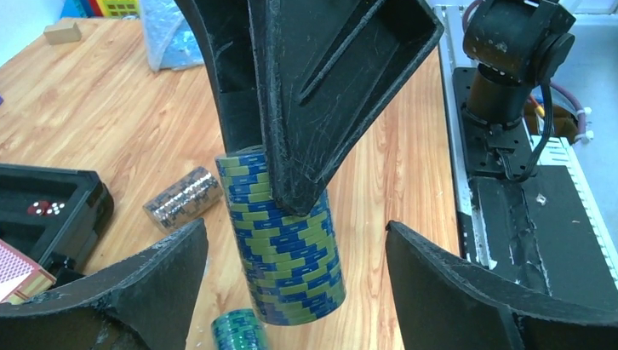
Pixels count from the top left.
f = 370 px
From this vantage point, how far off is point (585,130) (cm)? Somewhere near 43.1 cm.
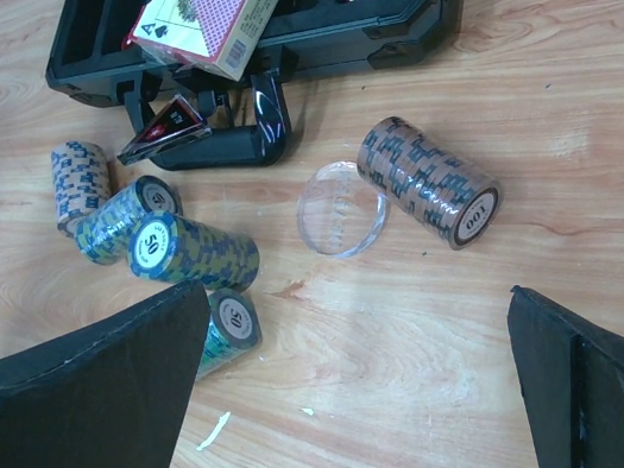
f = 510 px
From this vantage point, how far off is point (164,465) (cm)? Somewhere near 12.5 cm.
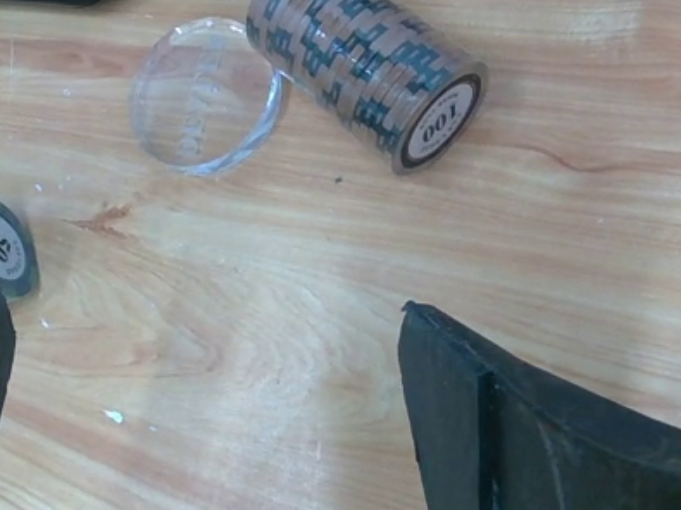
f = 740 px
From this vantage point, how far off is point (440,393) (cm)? Somewhere near 12.1 cm.
